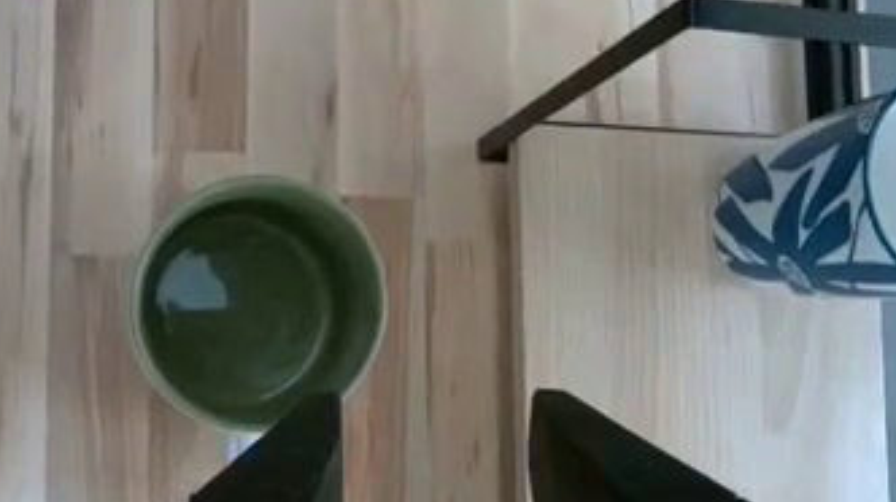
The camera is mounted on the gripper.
Would you agree or disagree that, from the camera's view, the olive green mug is not on the gripper's right?
A. agree B. disagree
=> A
In a 1x2 grid whose cells are indexed by increasing x, which cell contains the olive green mug, column 0 or column 1?
A. column 1 B. column 0
=> B
